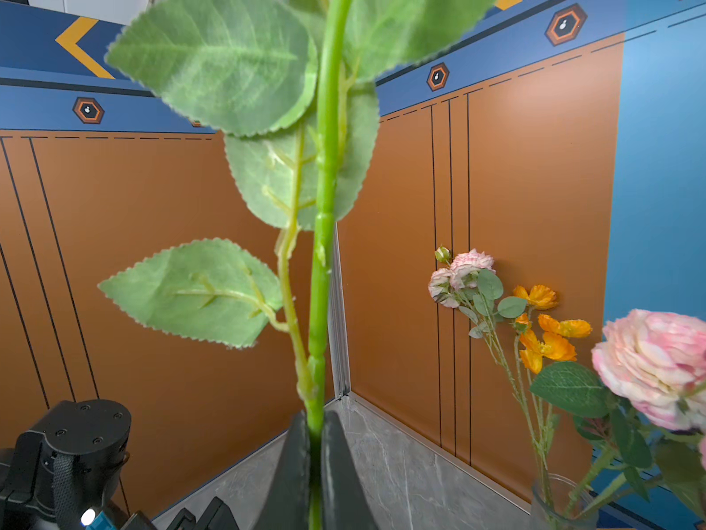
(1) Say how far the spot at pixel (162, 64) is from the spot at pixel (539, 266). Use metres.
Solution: 0.618 m
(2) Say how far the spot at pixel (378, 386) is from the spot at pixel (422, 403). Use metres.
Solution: 0.150 m
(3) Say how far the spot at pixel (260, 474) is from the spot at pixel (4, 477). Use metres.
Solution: 0.579 m
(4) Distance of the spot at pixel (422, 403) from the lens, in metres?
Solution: 0.810 m
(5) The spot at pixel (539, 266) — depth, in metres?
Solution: 0.562 m
